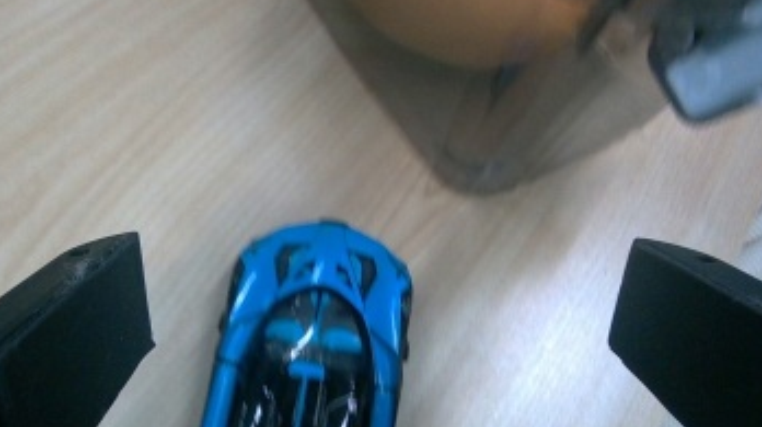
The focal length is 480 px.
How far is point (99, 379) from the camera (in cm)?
7.7
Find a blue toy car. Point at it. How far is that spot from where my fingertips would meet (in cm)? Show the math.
Where the fingertips would meet: at (375, 268), depth ~ 11.4 cm
Blue toy car: at (314, 347), depth ~ 16.3 cm
Forward = object depth - fingertip depth = 16.3 - 11.4 = 4.9 cm
Right of the fingertips ~ -1.7 cm
Down from the fingertips ~ 3.0 cm
Straight-line distance = sqrt(forward**2 + right**2 + down**2) = sqrt(4.9**2 + (-1.7)**2 + 3.0**2) = 6.0 cm
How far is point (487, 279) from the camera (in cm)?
20.1
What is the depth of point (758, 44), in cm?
11.0
